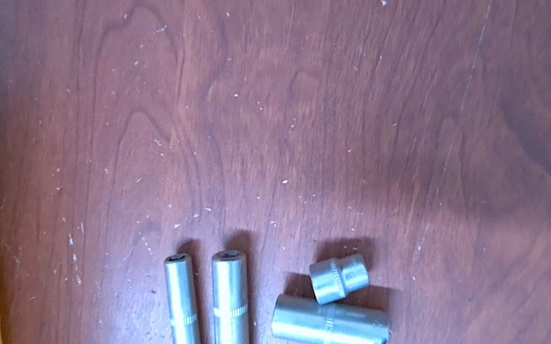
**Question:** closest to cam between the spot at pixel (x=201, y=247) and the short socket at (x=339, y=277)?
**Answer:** It looks like the short socket at (x=339, y=277) is nearer.

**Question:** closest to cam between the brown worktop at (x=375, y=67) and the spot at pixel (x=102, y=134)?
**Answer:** It looks like the brown worktop at (x=375, y=67) is nearer.

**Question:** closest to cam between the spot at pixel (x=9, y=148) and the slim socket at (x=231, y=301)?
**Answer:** It looks like the slim socket at (x=231, y=301) is nearer.

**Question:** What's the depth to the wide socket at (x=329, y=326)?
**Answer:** Maybe 14.8 cm.

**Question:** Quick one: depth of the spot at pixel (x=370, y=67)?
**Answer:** Somewhere near 14.9 cm.

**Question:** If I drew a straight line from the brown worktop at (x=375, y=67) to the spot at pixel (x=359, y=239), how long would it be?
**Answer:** I'd say 6.8 cm.

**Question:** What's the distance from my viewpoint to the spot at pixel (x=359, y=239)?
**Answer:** The depth is 15.6 cm.

